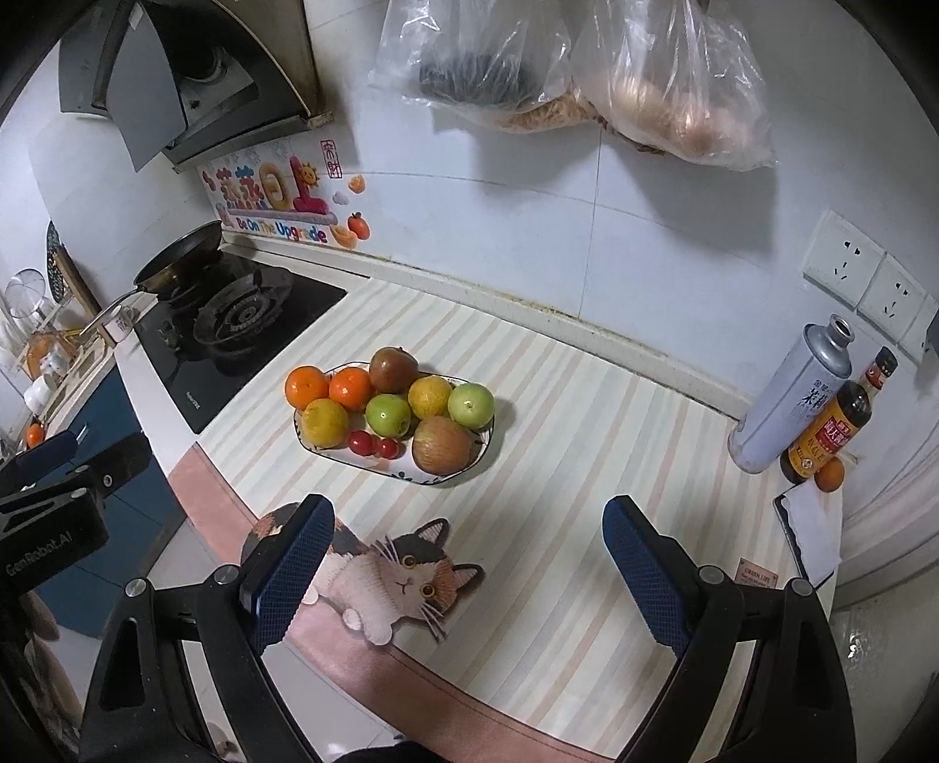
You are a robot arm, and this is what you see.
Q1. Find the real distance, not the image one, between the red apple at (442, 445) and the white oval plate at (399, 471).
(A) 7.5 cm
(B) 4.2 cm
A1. A

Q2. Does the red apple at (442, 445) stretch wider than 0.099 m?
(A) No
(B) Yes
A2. A

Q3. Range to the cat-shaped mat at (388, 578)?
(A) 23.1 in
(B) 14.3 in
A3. B

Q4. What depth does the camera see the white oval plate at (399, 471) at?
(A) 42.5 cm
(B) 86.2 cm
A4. A

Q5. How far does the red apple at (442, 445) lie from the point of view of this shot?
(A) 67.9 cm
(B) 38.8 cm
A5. B

